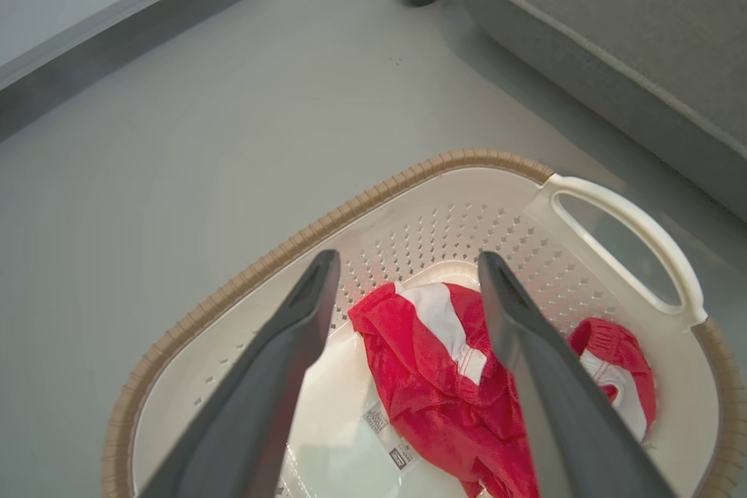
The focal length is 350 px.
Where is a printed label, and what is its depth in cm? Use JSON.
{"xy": [397, 447], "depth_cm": 29.1}
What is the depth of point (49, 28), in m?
0.360
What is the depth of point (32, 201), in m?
0.376
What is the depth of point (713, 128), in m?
0.282
